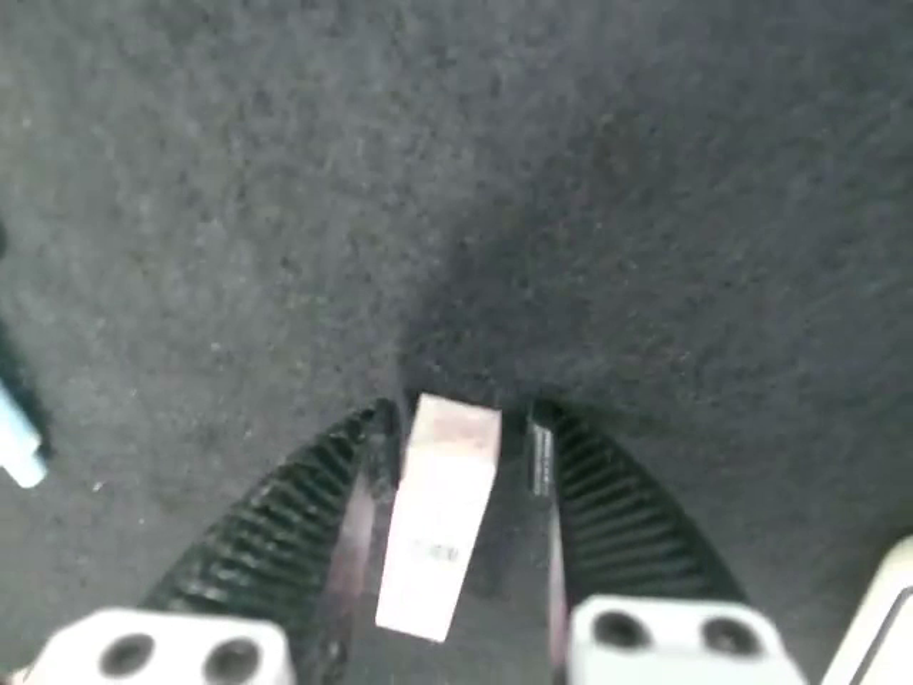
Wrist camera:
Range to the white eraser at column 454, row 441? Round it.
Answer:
12 centimetres.
